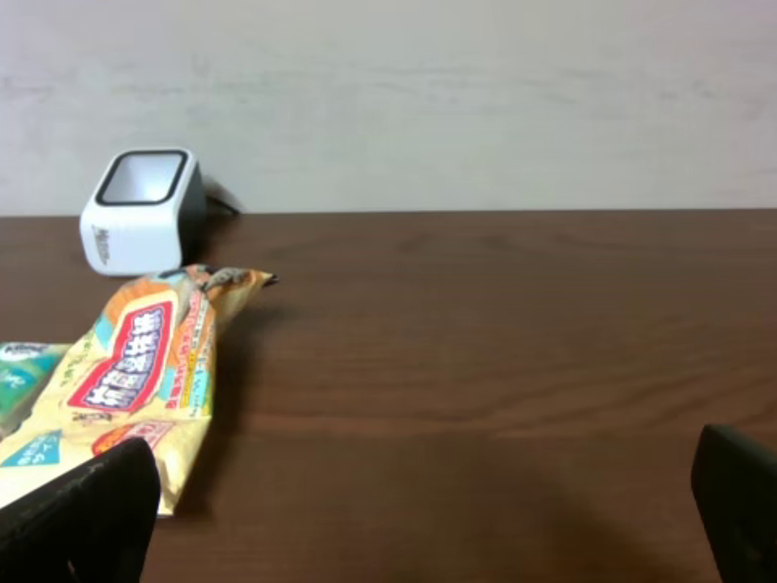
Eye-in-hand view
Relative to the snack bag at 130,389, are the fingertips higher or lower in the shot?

lower

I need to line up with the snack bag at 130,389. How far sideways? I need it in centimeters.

left: 16.8 centimeters

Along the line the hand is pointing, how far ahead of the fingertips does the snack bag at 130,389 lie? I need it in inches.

7.1 inches

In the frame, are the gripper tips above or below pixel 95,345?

below

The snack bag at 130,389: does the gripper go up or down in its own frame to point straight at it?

down

